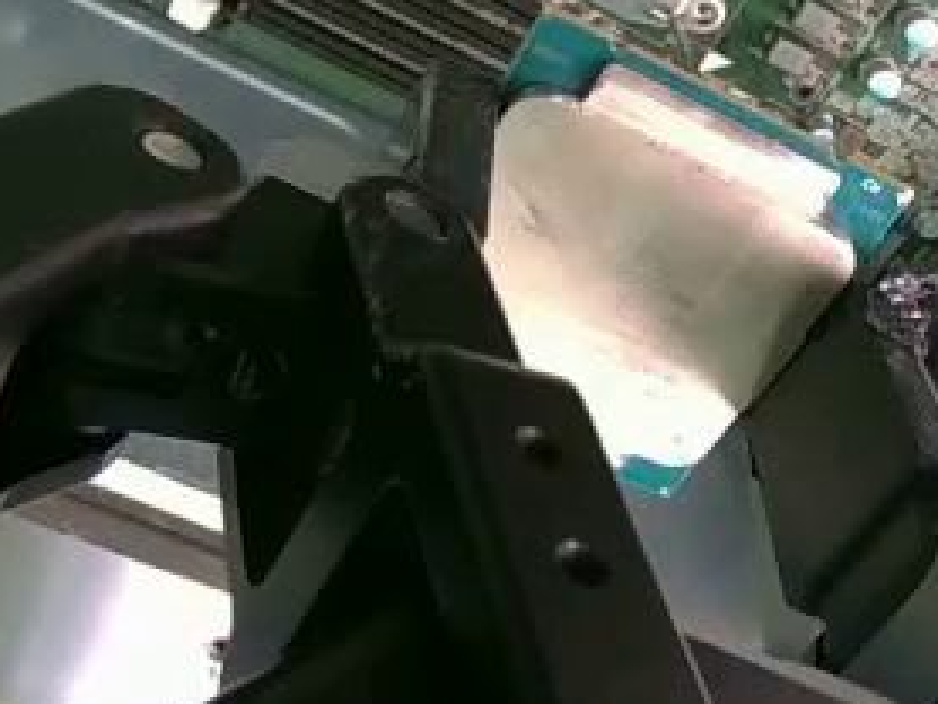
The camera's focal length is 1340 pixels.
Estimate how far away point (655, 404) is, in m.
0.152
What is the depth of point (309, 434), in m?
0.104
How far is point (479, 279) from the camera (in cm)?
10.7
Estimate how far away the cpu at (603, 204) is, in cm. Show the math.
Real span ~ 4.1 cm
Edges: (502, 120), (786, 355)
Span in pixels = sqrt((786 - 502)**2 + (355 - 120)**2) = 369 px
Distance from the camera = focal length * real span / span in pixels = 1340 * 4.1 / 369 = 14.9 cm
